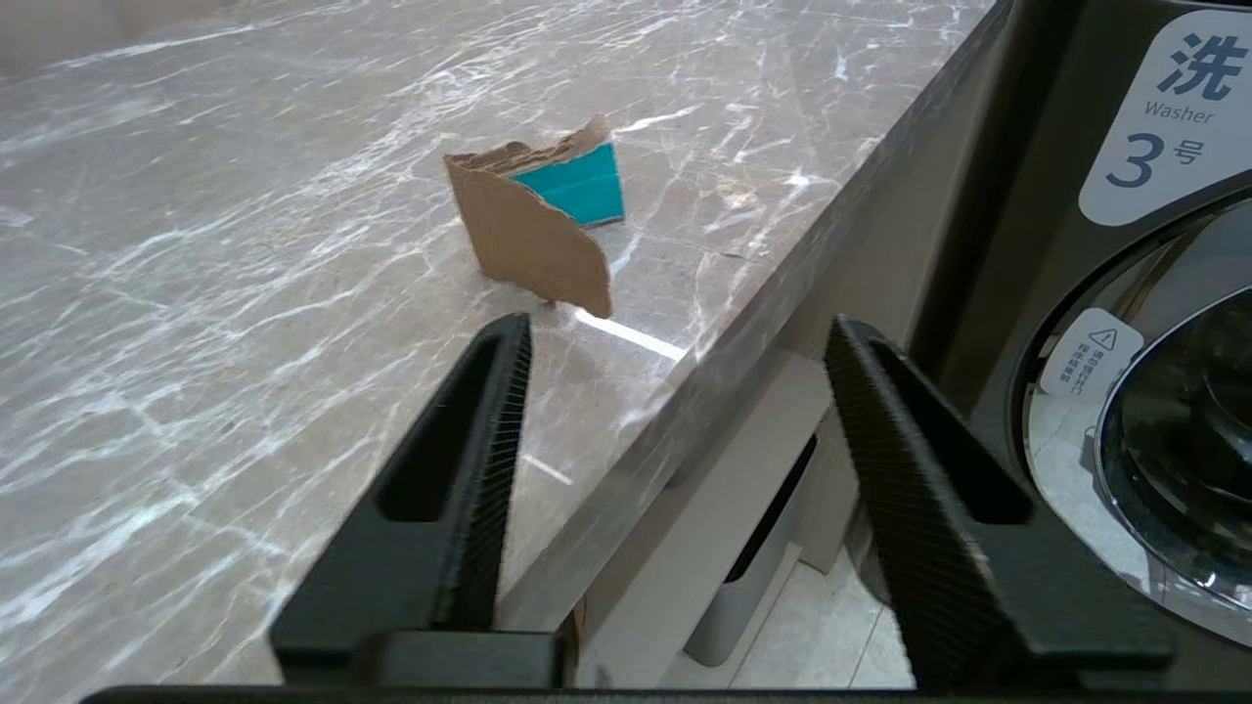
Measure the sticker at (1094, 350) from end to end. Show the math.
Actual size ≈ 8.7 cm
Opposite edges: (1062, 395), (1118, 318)
Size in pixels = sqrt((1118 - 1062)^2 + (395 - 318)^2) = 95 px
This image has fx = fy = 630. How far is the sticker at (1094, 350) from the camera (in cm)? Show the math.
Depth = focal length * actual size / size in pixels = 630 * 8.7 / 95 = 57.7 cm
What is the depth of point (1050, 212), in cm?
49.1
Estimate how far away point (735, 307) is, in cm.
20.1
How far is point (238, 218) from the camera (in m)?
0.272
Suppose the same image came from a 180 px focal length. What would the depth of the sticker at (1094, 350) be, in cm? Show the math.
Depth = focal length * actual size / size in pixels = 180 * 8.7 / 95 = 16.5 cm
